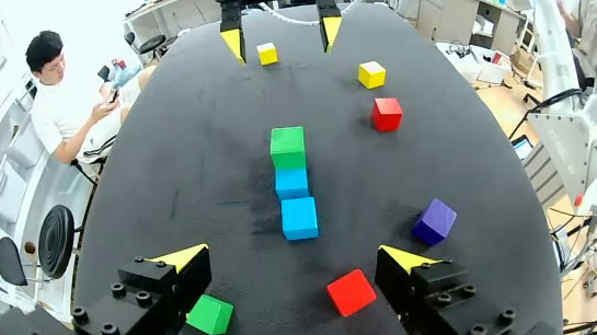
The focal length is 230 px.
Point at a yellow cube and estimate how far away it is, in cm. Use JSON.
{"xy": [372, 74], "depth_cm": 30.8}
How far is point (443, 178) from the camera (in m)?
0.23
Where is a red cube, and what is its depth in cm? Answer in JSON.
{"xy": [387, 115], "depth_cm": 25.9}
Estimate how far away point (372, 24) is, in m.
0.48
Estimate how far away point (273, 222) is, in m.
0.23
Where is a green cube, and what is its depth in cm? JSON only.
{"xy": [287, 149], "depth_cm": 20.6}
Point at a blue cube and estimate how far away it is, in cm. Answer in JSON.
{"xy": [299, 222], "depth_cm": 19.5}
